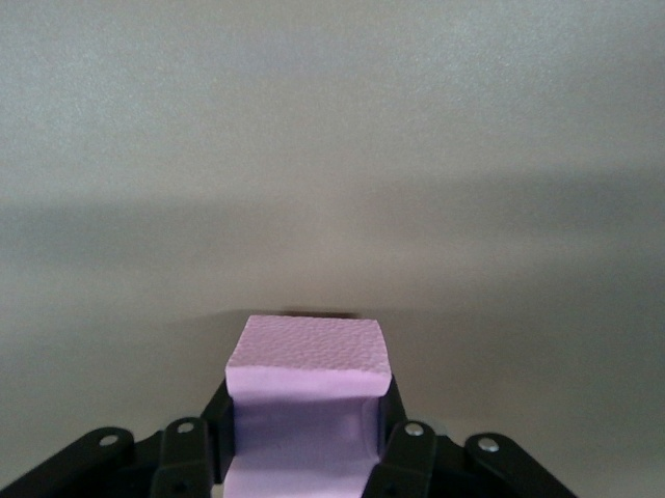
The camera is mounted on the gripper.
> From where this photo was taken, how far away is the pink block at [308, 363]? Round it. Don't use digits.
Fourteen centimetres
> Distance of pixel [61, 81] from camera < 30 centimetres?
Yes
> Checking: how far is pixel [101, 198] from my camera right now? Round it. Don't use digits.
Nineteen centimetres
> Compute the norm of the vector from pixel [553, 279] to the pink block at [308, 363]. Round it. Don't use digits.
Fourteen centimetres
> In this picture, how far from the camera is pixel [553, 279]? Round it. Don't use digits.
Twenty centimetres
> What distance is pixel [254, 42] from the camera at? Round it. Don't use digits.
Seventeen centimetres
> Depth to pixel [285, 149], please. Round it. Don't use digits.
Eighteen centimetres
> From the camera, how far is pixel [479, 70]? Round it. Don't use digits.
Eighteen centimetres
